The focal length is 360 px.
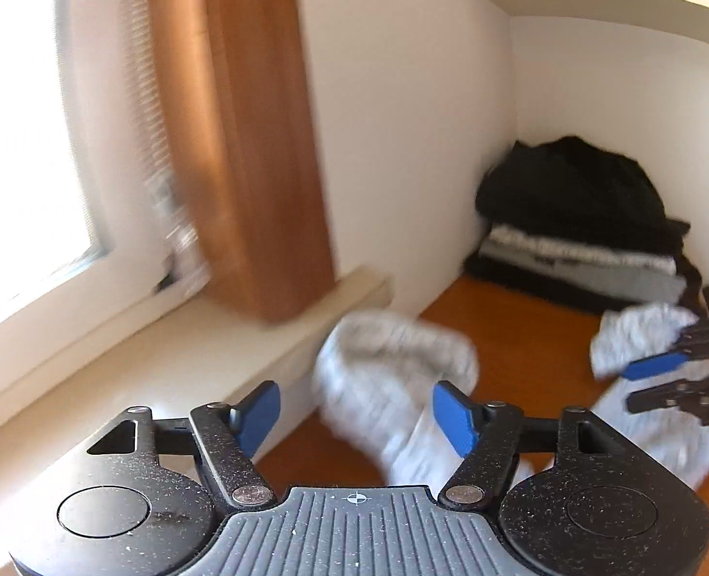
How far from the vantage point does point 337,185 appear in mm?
268

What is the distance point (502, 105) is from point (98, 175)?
571 millimetres

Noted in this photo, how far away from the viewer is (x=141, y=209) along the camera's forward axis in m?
0.245

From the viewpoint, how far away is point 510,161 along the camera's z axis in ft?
1.608

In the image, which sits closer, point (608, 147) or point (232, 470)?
point (232, 470)

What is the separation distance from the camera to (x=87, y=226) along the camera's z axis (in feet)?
0.756

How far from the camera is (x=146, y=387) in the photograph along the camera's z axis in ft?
0.646

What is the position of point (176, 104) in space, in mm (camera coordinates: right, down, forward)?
(-122, -128, 203)

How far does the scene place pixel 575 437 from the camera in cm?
7.1

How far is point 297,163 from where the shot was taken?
0.224 meters

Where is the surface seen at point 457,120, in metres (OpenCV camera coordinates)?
(0.126, -0.206, 0.399)

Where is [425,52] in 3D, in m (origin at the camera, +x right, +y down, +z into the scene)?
(0.074, -0.249, 0.317)

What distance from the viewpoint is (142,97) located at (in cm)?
21.4

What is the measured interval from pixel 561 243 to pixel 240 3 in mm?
474

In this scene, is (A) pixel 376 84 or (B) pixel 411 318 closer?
(A) pixel 376 84

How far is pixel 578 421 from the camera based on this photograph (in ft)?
0.253

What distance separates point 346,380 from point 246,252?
0.102m

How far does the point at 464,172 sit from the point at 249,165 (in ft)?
1.058

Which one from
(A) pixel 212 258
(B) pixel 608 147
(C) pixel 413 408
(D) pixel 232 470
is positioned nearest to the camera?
(D) pixel 232 470

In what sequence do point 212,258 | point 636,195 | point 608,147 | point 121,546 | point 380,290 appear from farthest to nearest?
point 608,147 → point 636,195 → point 380,290 → point 212,258 → point 121,546

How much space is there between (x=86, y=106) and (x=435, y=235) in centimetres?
37.8

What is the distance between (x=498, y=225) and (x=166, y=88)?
469 millimetres

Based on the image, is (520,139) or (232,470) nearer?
(232,470)
